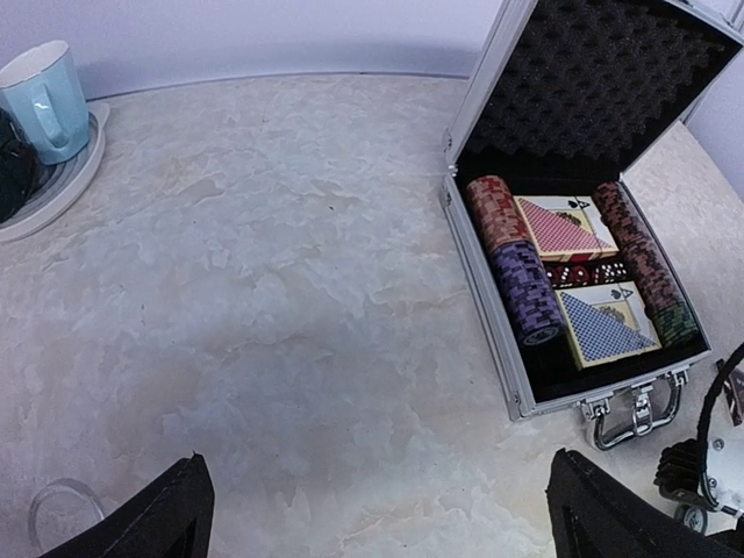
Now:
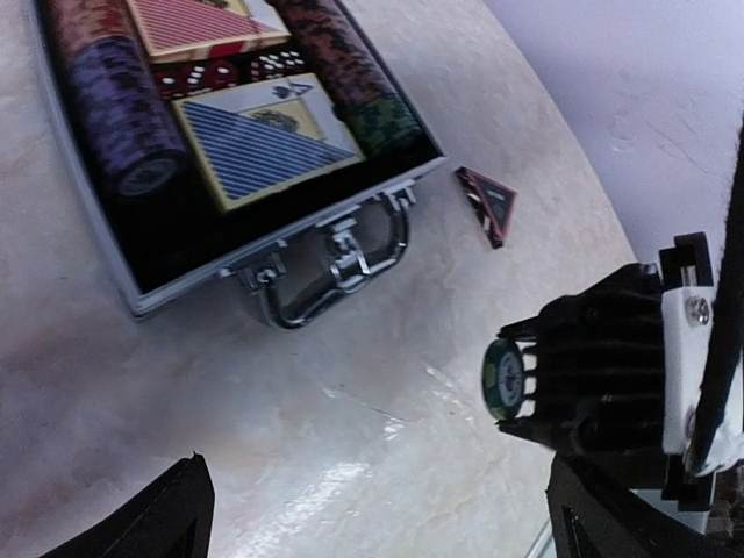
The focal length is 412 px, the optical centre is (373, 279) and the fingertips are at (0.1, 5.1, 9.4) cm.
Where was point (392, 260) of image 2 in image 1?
[667, 420]
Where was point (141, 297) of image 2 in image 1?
[534, 403]
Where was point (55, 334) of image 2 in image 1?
[457, 413]
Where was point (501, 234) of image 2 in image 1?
[741, 415]
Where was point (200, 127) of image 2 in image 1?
[570, 311]
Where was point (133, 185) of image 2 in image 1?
[531, 339]
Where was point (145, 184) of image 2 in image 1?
[537, 339]
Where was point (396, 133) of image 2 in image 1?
[683, 331]
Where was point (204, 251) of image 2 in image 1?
[570, 387]
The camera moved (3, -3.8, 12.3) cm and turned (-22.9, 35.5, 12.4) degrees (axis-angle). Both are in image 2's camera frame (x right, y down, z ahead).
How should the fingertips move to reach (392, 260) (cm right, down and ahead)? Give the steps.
Match in image 1: (667, 420)
Lens distortion: too large to triangulate
Depth ≈ 23.5 cm
Right of the camera = (x − centre x) × depth ÷ focal length = (392 − 373) × 23.5 ÷ 412 = 1.1 cm
Down from the camera = (y − centre y) × depth ÷ focal length = (260 − 279) × 23.5 ÷ 412 = -1.1 cm
Offset = (right, down, depth) − fingertips = (1.1, -1.1, 23.5) − (0.1, 5.1, 9.4) = (1.0, -6.2, 14.1) cm
Between the fingers? no
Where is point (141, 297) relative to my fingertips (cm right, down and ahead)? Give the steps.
Match in image 1: (534, 403)
Lens distortion: too large to triangulate
Depth ≈ 13.3 cm
Right of the camera ≈ -8.4 cm
Down from the camera ≈ 0.6 cm
Offset = (right, down, depth) − fingertips = (-8.4, 0.6, 13.3) − (0.1, 5.1, 9.4) = (-8.5, -4.5, 3.9) cm
Between the fingers? no
